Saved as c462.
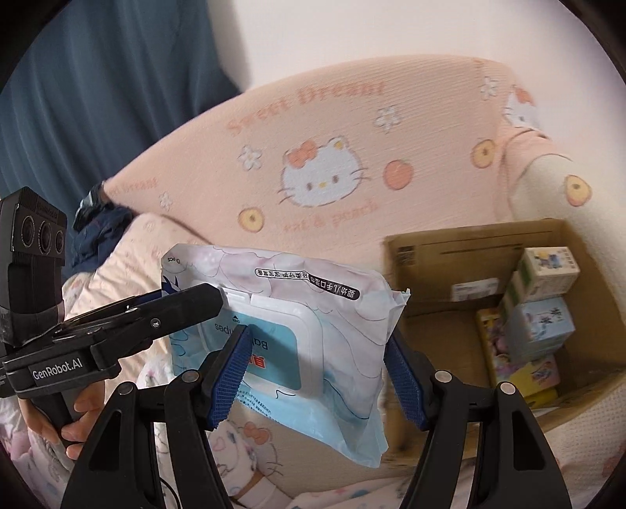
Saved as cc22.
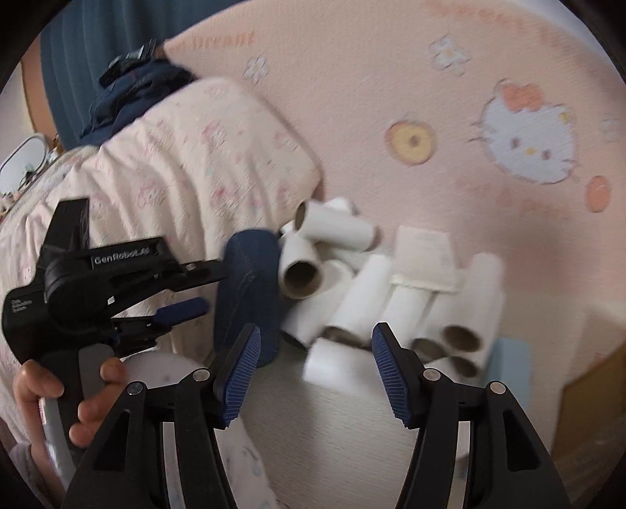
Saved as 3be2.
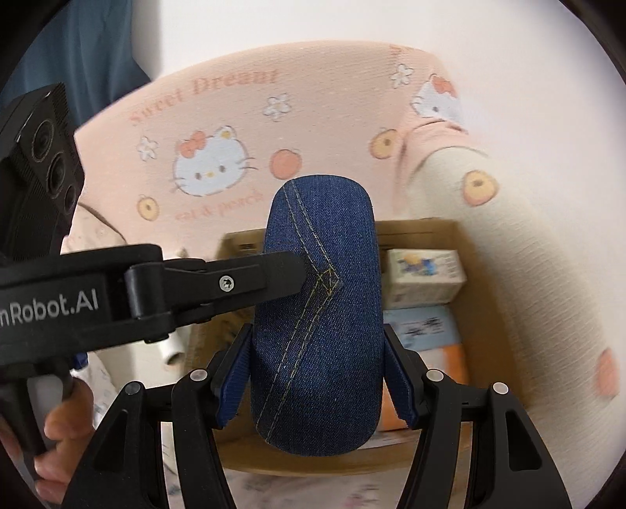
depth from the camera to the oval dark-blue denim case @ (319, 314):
0.100 metres
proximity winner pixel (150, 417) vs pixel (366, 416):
Pixel (150, 417)
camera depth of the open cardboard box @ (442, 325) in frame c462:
0.371 metres
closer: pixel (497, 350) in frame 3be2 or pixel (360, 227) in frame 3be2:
Pixel (360, 227) in frame 3be2
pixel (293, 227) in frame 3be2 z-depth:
0.113 metres
